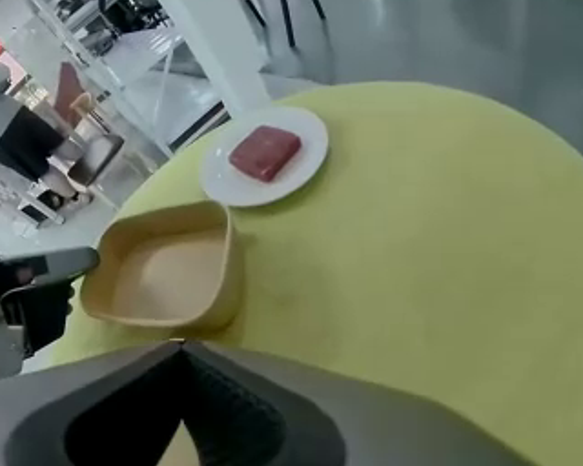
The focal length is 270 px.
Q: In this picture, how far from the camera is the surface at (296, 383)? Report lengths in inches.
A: 3.2
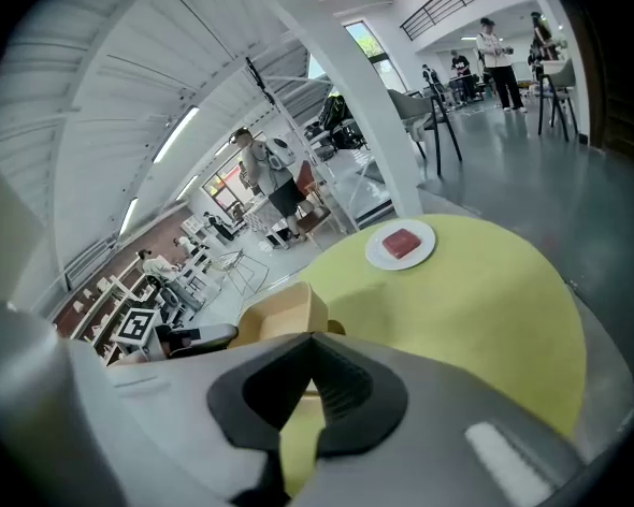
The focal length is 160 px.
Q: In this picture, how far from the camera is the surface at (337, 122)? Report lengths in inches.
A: 41.8
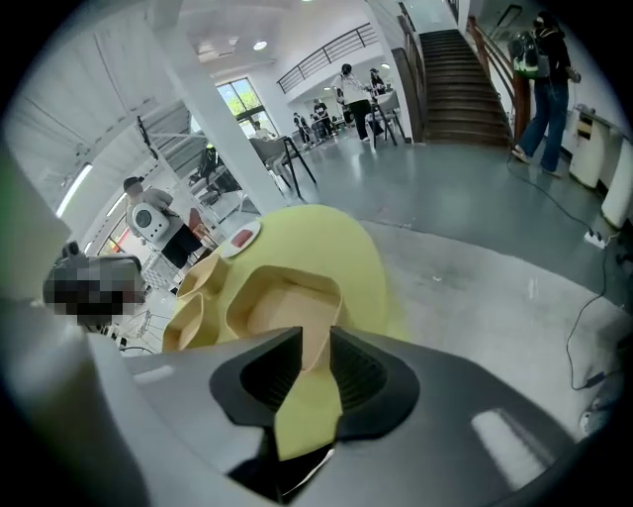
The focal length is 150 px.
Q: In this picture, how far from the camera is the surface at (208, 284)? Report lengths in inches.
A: 11.9
